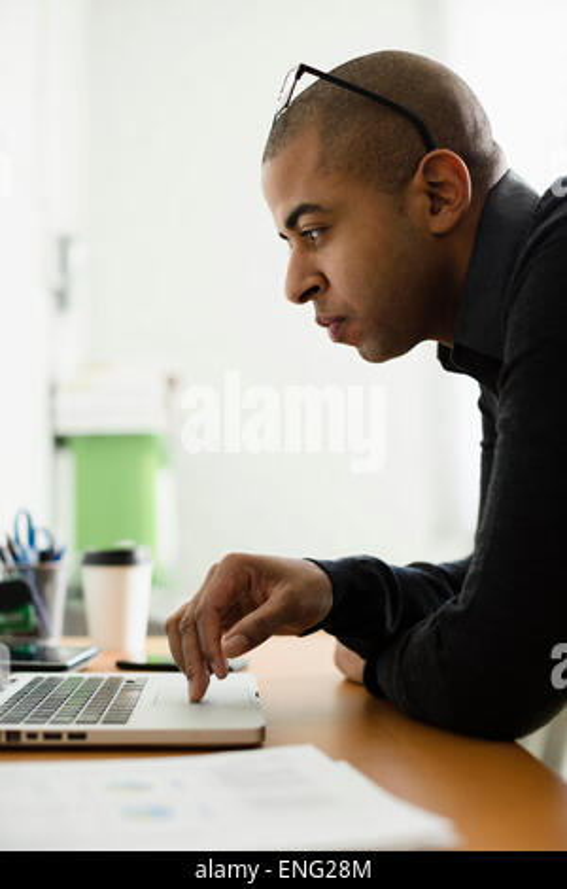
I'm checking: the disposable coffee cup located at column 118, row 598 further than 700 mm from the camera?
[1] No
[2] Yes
[2]

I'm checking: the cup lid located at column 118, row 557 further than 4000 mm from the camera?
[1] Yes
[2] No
[2]

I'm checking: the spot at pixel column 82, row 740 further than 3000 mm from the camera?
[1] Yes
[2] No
[2]

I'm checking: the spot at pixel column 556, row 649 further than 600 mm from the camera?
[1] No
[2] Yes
[2]

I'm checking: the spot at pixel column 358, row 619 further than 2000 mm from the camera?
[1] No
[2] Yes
[1]

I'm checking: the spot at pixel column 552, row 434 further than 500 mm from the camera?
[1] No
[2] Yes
[2]

